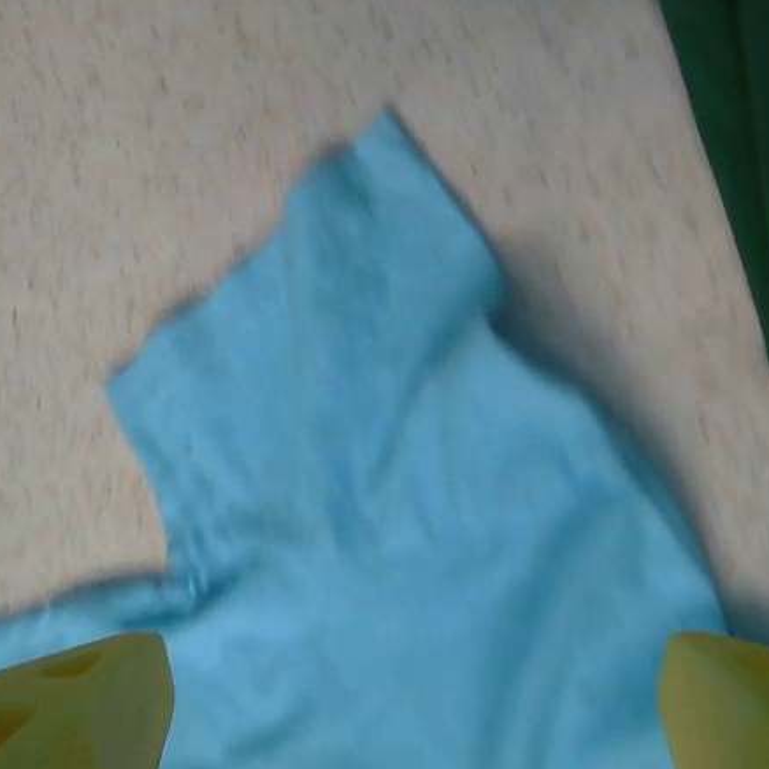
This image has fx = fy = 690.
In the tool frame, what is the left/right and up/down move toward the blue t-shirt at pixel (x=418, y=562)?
3 millimetres to the right, then 80 millimetres down

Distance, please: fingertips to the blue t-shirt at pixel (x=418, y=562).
145 millimetres

